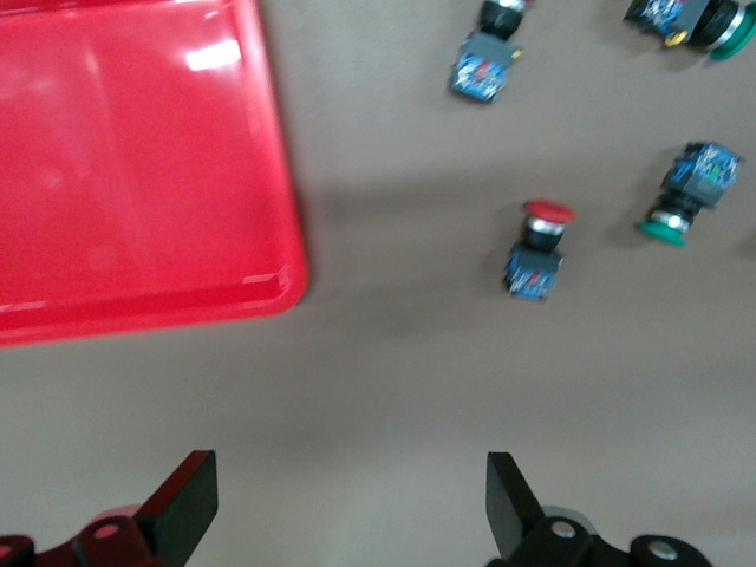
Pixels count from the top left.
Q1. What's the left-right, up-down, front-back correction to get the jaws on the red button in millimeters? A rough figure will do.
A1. 148 right, 104 up, 207 forward

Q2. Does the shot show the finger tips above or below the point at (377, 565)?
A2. above

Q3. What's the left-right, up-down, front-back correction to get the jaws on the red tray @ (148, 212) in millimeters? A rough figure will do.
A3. 181 left, 106 up, 218 forward

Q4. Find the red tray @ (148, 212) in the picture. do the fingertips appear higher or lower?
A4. lower

